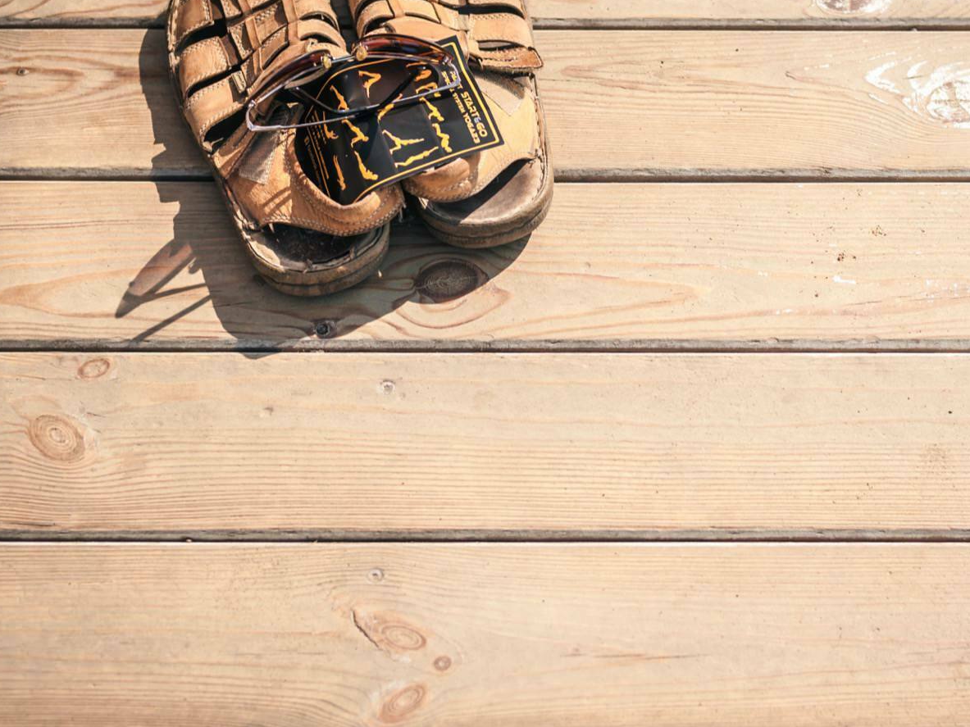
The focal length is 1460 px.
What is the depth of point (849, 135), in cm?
108.7
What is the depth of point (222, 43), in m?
1.059
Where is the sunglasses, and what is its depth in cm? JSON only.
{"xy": [381, 90], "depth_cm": 99.6}
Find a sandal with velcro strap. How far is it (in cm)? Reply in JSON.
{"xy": [217, 84], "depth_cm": 104.1}
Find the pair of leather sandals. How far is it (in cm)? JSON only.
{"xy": [362, 98], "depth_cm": 99.4}
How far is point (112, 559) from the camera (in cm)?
97.4
